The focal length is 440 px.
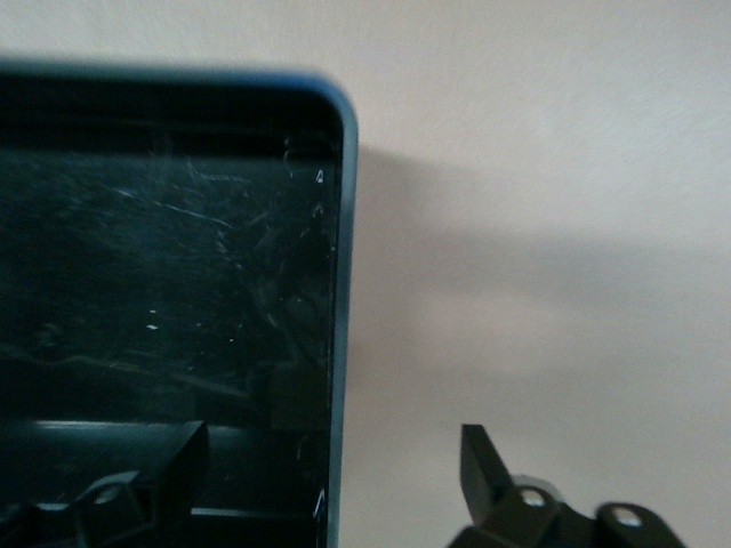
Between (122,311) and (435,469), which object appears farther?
(435,469)

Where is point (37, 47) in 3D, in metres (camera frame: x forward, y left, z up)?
(0.196, 0.148, 0.102)

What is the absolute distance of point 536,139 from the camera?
21.2cm

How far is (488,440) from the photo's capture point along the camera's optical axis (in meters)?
0.14

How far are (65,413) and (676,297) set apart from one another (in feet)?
1.12

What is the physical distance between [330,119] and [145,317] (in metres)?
0.15

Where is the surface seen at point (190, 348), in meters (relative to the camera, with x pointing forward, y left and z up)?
(0.236, 0.095, -0.039)

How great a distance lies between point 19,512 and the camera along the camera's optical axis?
0.330 feet

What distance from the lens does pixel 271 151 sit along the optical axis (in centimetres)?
21.0

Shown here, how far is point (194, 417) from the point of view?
247 millimetres

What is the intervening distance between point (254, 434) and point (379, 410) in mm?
73

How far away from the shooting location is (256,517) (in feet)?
0.87

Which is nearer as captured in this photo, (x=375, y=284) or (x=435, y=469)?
(x=375, y=284)

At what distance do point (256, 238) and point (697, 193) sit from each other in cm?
22.3

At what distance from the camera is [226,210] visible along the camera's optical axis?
0.22 meters

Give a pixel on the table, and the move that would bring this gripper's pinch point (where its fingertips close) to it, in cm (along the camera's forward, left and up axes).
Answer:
[411,400], offset (8.3, -3.5, -1.0)

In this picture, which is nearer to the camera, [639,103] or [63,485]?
[639,103]

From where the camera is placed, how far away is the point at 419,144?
0.21 metres
